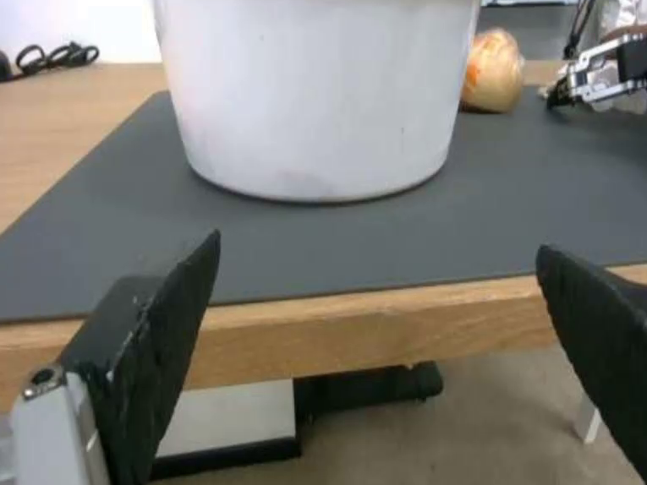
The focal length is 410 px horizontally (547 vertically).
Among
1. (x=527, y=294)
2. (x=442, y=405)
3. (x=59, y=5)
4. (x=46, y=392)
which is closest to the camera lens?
(x=46, y=392)

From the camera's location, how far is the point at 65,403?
70 mm

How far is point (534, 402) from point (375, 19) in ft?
4.108

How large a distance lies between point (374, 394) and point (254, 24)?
1.113 m

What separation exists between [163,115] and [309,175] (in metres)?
0.238

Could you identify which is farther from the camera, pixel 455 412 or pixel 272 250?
pixel 455 412

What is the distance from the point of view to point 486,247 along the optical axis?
0.620ft

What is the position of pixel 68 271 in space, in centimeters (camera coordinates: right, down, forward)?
(-10.6, 0.9, 17.6)

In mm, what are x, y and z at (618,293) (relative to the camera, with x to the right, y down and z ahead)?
(67, 9, 90)

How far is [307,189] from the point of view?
218 mm

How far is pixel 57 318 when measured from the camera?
154 mm

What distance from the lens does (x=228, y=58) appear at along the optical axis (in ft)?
0.640

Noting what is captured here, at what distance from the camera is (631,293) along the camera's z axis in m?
0.089

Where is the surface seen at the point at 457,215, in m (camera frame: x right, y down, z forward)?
(0.072, -0.011, 0.218)

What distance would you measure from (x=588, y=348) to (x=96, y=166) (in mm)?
288

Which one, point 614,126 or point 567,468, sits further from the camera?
point 567,468

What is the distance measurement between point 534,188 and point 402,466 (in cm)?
91.7

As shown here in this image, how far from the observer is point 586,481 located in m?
0.981

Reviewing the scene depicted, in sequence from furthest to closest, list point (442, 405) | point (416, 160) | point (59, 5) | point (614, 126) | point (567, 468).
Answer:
point (442, 405) > point (567, 468) > point (59, 5) > point (614, 126) > point (416, 160)

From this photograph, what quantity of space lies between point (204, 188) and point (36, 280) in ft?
0.311

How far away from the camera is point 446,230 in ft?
0.668

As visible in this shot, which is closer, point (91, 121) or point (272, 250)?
point (272, 250)

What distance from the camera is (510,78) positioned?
15.46 inches
